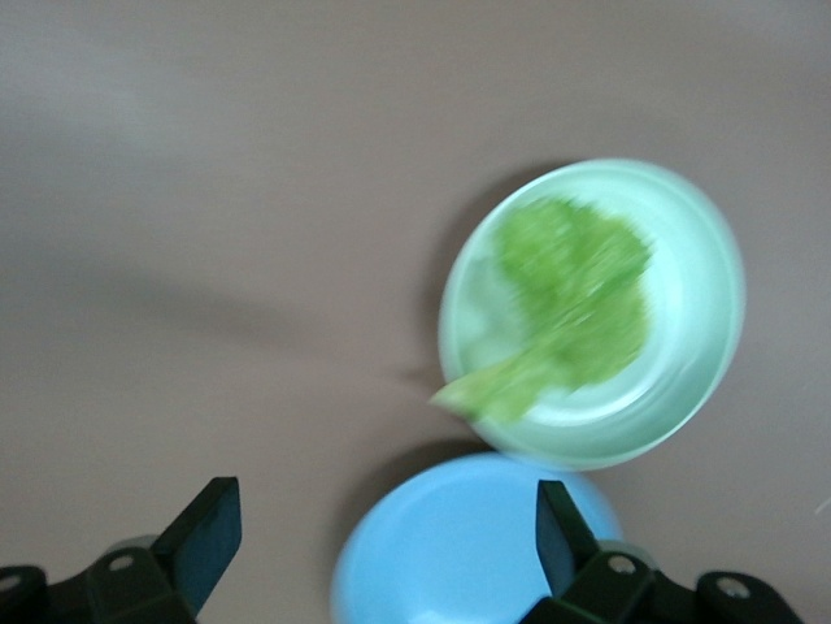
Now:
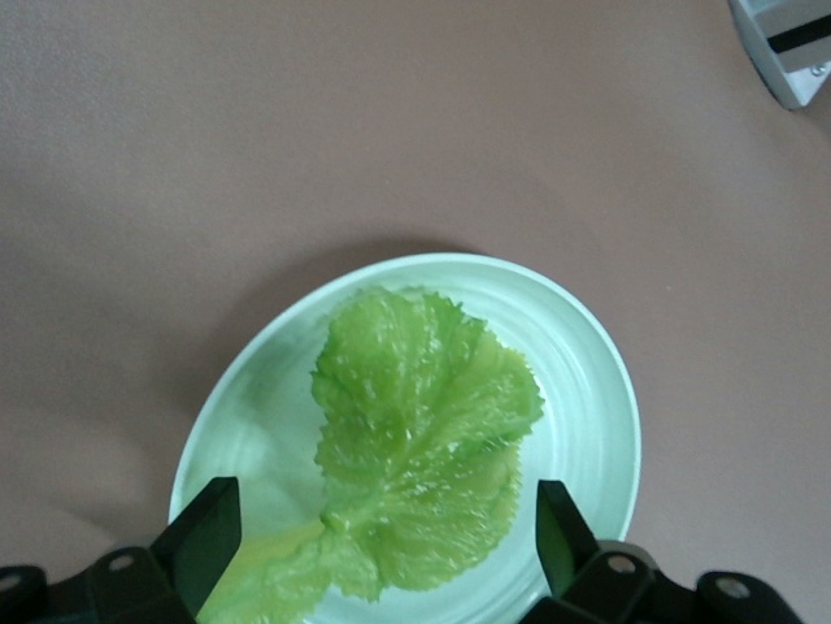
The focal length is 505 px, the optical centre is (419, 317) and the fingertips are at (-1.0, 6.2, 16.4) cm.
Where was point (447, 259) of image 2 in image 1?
[558, 173]
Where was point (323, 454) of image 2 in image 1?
[518, 313]
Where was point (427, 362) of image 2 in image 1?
[562, 240]
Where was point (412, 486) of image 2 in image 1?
[575, 314]
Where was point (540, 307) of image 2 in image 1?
[628, 185]
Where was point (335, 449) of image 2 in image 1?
[524, 308]
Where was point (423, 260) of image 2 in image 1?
[545, 178]
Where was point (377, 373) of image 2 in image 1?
[536, 255]
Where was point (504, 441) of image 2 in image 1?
[624, 275]
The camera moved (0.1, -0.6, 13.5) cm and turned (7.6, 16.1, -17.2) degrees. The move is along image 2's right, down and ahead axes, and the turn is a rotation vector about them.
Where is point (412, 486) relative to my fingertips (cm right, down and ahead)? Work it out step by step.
Match in image 1: (575, 314)
Lens distortion: small
With the camera's turn undone = (575, 314) rotated by (-7.6, -16.1, 17.2) degrees = (416, 404)
Disparity in y = 404 − 486 = -82 px
Pixels from centre = 404 − 317 = 87 px
Depth = (focal length × move down − pixels from centre × move ahead) / disparity = (505 × (-0.6) − 87 × 13.5) / (-82) = (-303 − 1174.5) / (-82) = -1477.5 / (-82) = 18.0 cm
Right of the camera = (x − centre x) × depth / focal length = (412 − 419) × 18.0 / 505 = -0.2 cm
Down from the camera = (y − centre y) × depth / focal length = (486 − 317) × 18.0 / 505 = 6.0 cm
Offset = (right, down, depth) − fingertips = (-0.2, 6.0, 18.0) − (-1.0, 6.2, 16.4) = (0.8, -0.2, 1.6) cm
Between the fingers? maybe
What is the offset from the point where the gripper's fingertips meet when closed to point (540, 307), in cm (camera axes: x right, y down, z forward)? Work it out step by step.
Match in image 1: (628, 185)
Lens distortion: small
With the camera's turn undone = (628, 185) rotated by (-7.6, -16.1, 17.2) degrees = (492, 302)
Disparity in x = 492 − 540 = -48 px
Pixels from centre = 492 − 419 = 73 px
Depth = (focal length × move right − pixels from centre × move ahead) / disparity = (505 × 0.1 − 73 × 13.5) / (-48) = (50.5 − 985.5) / (-48) = -935 / (-48) = 19.5 cm
Right of the camera = (x − centre x) × depth / focal length = (540 − 419) × 19.5 / 505 = 4.7 cm
Down from the camera = (y − centre y) × depth / focal length = (307 − 317) × 19.5 / 505 = -0.4 cm
Offset = (right, down, depth) − fingertips = (4.7, -0.4, 19.5) − (-1.0, 6.2, 16.4) = (5.7, -6.6, 3.1) cm
Between the fingers? no
